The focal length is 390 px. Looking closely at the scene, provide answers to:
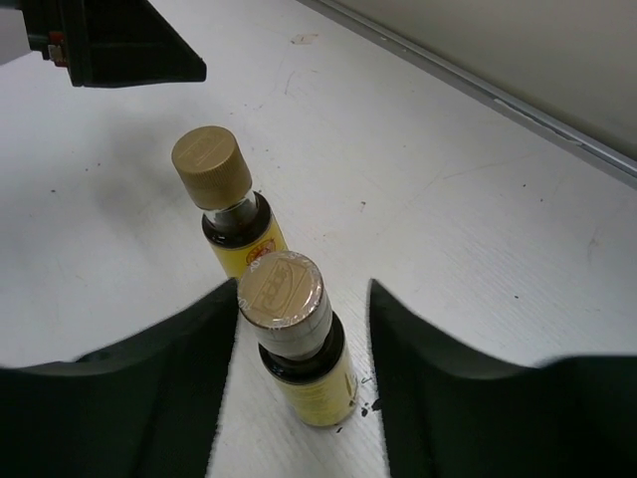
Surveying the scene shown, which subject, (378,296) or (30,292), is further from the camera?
(30,292)

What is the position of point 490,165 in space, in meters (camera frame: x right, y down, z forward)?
(0.148, -0.068, 0.335)

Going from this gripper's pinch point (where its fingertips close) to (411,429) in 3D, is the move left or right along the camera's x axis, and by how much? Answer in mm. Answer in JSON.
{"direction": "right", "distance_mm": 25}

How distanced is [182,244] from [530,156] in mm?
308

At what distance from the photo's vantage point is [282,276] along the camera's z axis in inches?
4.98

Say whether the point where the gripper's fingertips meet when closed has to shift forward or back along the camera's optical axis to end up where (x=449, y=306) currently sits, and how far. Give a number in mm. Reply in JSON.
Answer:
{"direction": "forward", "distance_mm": 123}

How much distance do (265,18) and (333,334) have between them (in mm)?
493

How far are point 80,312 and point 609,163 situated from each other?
1.503 ft

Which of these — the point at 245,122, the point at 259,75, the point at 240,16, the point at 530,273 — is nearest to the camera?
the point at 530,273

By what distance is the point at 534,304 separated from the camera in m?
0.267

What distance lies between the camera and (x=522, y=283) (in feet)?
0.905

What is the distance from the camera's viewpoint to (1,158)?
41.3 cm

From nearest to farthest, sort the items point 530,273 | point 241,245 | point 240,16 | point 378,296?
point 378,296 → point 241,245 → point 530,273 → point 240,16

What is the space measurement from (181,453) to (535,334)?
9.53 inches

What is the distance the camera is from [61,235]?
0.346 m

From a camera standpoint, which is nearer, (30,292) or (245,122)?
(30,292)

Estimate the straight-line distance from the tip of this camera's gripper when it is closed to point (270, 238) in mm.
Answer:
60

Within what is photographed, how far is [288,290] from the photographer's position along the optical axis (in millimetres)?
124

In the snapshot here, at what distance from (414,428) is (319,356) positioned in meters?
0.075

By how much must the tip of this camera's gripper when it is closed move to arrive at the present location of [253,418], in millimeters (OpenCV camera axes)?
(-35, 94, 97)

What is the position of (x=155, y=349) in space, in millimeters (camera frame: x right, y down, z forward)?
(-34, 22, 82)

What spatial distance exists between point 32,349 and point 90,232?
0.105 m

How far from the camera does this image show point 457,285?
280mm

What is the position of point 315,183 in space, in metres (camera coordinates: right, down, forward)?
(-0.003, -0.054, 0.346)

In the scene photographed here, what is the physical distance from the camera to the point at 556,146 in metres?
0.338

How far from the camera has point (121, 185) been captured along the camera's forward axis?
371 millimetres

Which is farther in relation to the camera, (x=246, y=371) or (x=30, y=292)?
(x=30, y=292)
